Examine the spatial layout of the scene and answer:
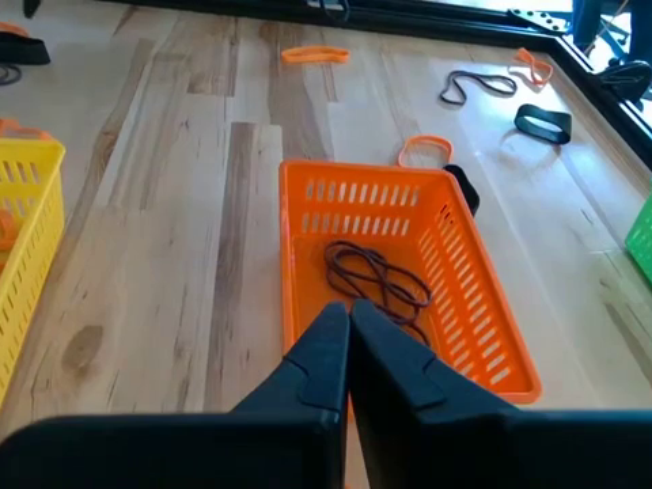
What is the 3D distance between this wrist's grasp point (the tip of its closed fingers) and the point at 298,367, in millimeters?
42

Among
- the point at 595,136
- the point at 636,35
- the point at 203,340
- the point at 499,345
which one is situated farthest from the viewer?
the point at 636,35

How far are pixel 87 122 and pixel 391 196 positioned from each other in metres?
0.252

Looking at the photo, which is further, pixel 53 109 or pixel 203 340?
pixel 53 109

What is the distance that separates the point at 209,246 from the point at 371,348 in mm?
225

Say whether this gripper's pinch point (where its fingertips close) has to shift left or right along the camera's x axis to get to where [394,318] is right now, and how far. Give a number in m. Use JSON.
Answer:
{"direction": "right", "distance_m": 0.035}

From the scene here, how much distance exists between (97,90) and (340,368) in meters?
0.403

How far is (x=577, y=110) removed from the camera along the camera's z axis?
50.1cm

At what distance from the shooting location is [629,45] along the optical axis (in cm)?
272.9

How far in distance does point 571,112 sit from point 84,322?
516mm

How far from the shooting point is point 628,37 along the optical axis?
2785 mm

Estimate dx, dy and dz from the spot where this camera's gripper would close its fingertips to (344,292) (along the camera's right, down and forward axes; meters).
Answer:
(0.005, 0.011, 0.168)

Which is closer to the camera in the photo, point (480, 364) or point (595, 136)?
point (480, 364)

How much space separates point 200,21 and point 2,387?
44.4 centimetres

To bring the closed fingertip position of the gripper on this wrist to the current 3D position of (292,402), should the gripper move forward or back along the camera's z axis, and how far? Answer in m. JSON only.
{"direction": "back", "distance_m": 0.051}

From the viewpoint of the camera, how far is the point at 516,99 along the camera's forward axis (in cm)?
49.3

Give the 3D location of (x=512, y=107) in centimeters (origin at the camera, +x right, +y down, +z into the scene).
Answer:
(20.0, -14.6, 48.0)

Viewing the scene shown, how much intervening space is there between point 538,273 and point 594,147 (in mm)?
213

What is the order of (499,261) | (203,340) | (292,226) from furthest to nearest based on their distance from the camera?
(499,261) → (292,226) → (203,340)

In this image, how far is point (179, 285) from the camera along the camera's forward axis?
0.264 meters

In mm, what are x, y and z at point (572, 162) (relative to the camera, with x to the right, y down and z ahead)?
(235, -78, 428)

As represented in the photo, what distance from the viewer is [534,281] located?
0.315 meters

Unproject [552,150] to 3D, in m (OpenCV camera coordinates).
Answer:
(0.219, -0.092, 0.435)

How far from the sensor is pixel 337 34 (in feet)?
1.752

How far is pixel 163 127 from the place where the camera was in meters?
0.362

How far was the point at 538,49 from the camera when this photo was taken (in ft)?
1.941

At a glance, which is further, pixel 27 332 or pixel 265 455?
pixel 27 332
